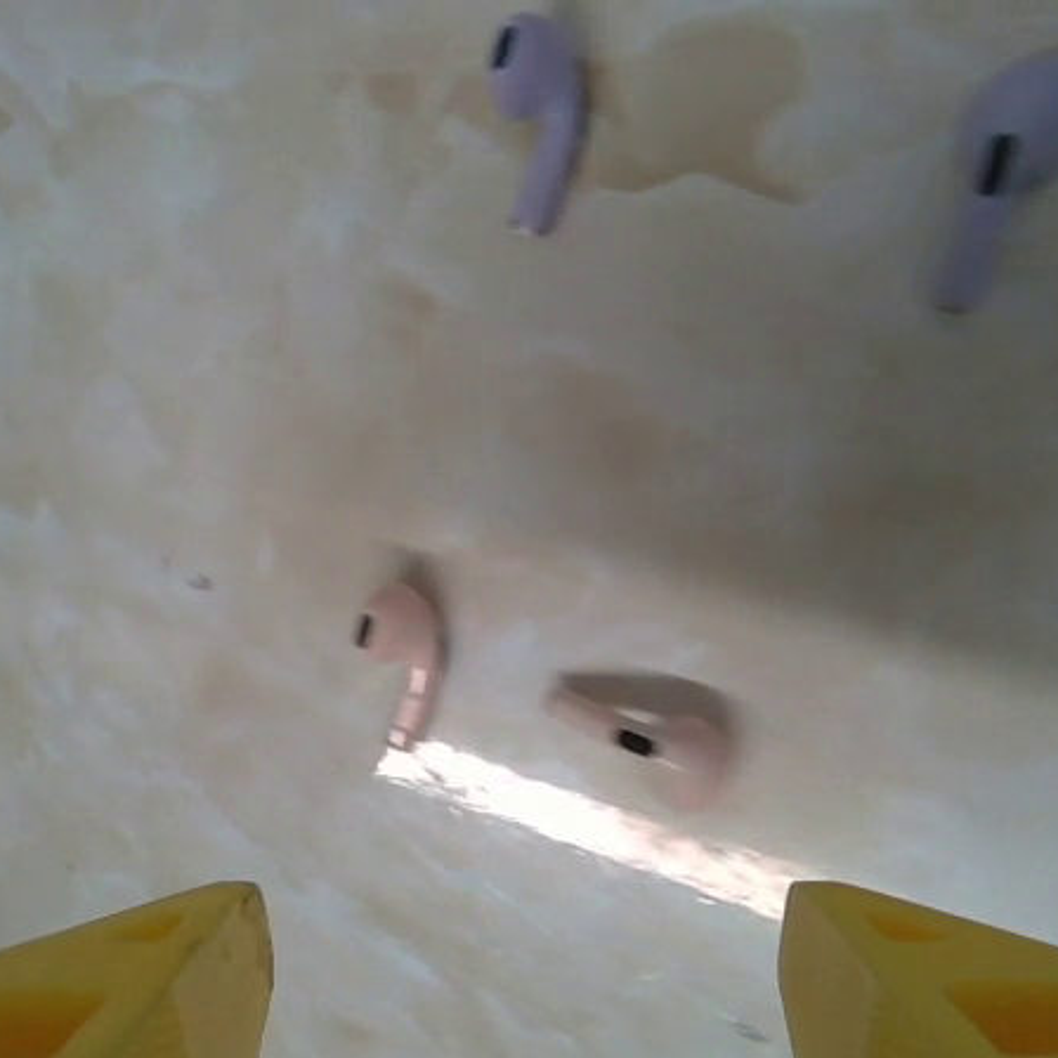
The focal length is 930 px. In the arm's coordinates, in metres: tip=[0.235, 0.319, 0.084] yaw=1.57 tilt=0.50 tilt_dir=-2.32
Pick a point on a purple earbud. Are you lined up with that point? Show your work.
Purple earbud: pixel (532, 69)
Spot straight below the gripper: (667, 747)
Gap right in the picture ≈ -0.021 m
Gap up in the picture ≈ 0.107 m
Picture right, in the arm's axes = (cos(yaw), sin(yaw)) = (cos(1.57), sin(1.57)) = (0.001, 1.000)
Picture up, in the arm's axes = (-sin(yaw), cos(yaw)) = (-1.000, 0.001)
Move = gap right × picture right + gap up × picture up = -0.021 × (0.001, 1.000) + 0.107 × (-1.000, 0.001) = (-0.107, -0.021) m
New position = tip + move = (0.235, 0.319) + (-0.107, -0.021) = (0.128, 0.298) m
Distance to move = √((-0.107)² + (-0.021)²) = 0.109 m
Lined up (within 0.02 m)? 0.109 ≥ 0.02, so no
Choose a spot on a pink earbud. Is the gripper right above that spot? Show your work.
Pink earbud: pixel (395, 627)
Spot straight below the gripper: (667, 747)
Gap right in the picture ≈ -0.049 m
Gap up in the picture ≈ 0.017 m
Picture right, in the arm's axes = (cos(yaw), sin(yaw)) = (cos(1.57), sin(1.57)) = (0.001, 1.000)
Picture up, in the arm's axes = (-sin(yaw), cos(yaw)) = (-1.000, 0.001)
Move = gap right × picture right + gap up × picture up = -0.049 × (0.001, 1.000) + 0.017 × (-1.000, 0.001) = (-0.017, -0.049) m
New position = tip + move = (0.235, 0.319) + (-0.017, -0.049) = (0.218, 0.270) m
Distance to move = √((-0.017)² + (-0.049)²) = 0.052 m
Lined up (within 0.02 m)? 0.052 ≥ 0.02, so no
